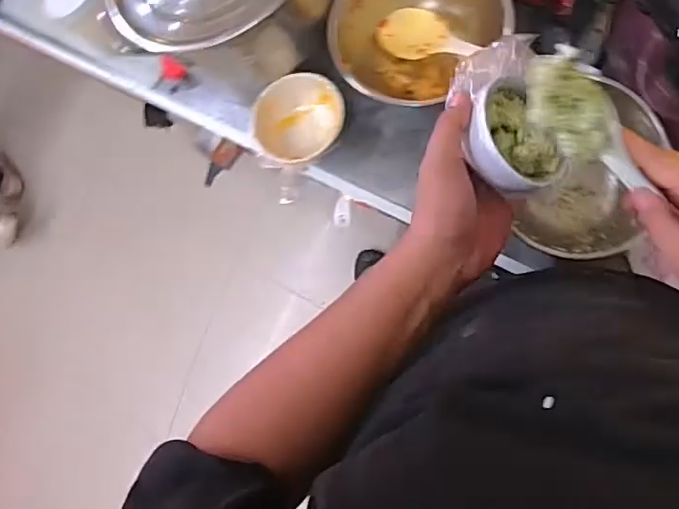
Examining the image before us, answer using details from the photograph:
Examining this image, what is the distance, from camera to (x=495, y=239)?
43.2cm

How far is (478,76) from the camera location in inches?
16.51

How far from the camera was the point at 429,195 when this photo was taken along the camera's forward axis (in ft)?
1.350

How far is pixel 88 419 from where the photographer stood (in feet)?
6.102

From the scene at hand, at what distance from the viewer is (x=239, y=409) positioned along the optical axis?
0.404 metres

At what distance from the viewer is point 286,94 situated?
649 mm

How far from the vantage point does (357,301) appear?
0.420 m

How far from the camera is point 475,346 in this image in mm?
357
